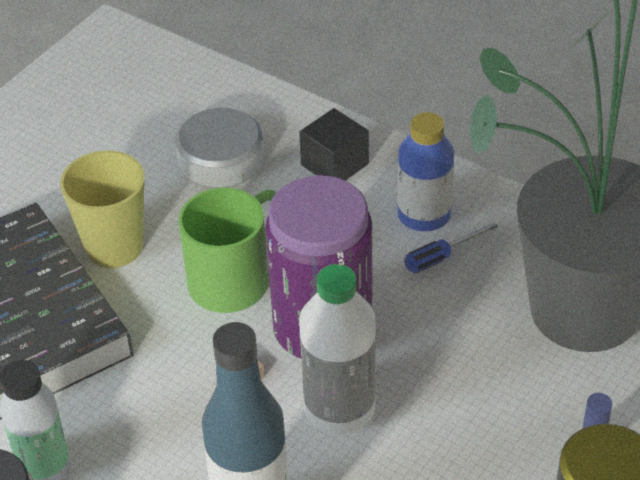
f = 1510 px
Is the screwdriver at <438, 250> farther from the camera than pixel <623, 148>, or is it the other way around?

pixel <623, 148>

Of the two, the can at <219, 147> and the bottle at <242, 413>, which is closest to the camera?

the bottle

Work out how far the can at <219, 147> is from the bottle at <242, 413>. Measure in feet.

about 1.5 ft

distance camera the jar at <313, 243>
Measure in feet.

about 3.9 ft

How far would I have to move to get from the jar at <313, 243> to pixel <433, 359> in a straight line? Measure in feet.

about 0.6 ft

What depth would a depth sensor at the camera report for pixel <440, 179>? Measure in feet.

about 4.5 ft

